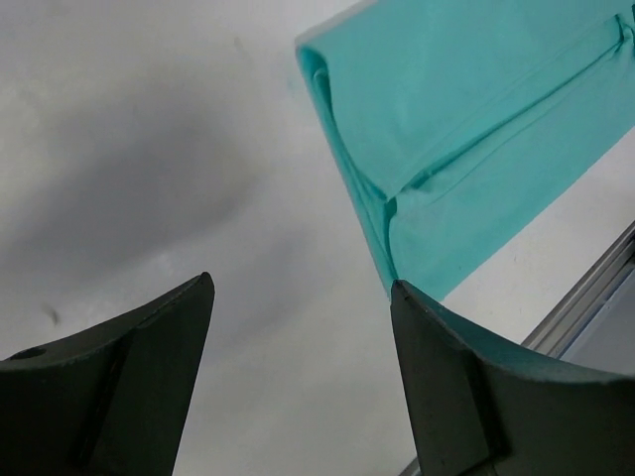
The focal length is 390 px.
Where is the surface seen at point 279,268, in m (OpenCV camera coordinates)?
(-0.023, 0.018, 0.248)

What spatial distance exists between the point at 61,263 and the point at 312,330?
0.517 ft

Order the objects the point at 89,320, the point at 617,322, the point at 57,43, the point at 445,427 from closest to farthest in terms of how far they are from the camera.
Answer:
the point at 445,427, the point at 57,43, the point at 89,320, the point at 617,322

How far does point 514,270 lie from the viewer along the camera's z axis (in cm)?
39.5

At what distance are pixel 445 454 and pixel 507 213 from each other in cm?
31.6

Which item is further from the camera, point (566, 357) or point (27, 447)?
point (566, 357)

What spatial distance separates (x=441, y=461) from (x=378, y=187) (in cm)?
19.5

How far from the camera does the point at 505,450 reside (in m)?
0.063

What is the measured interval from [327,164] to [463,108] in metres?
0.126

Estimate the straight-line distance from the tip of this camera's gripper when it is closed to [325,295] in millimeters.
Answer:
125

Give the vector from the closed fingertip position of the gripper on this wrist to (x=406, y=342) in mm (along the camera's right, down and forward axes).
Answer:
(35, 16, -22)

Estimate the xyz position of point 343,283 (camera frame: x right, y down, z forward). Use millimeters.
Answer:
(20, 30, 279)

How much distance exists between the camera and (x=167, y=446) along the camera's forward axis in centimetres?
10.8

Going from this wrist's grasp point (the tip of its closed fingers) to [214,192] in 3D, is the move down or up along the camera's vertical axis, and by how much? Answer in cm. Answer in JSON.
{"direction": "up", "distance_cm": 4.4}

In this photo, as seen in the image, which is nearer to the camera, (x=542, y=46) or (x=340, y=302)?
(x=340, y=302)

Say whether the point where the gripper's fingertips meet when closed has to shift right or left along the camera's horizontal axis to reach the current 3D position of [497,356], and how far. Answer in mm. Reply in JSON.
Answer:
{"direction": "right", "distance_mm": 42}

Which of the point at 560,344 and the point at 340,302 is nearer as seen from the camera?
the point at 340,302

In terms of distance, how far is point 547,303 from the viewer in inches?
17.68

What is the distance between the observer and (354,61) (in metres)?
0.240

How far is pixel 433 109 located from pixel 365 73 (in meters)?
0.065

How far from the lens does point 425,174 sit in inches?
11.33

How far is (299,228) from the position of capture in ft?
0.818

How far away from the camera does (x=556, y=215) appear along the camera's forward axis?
416 millimetres

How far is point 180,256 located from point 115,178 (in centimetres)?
5.1

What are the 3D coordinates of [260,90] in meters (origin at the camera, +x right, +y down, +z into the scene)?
(-0.031, -0.084, 0.217)

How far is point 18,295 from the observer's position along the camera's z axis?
17.7 cm

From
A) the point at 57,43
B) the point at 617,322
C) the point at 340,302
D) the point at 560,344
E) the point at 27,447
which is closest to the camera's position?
the point at 27,447
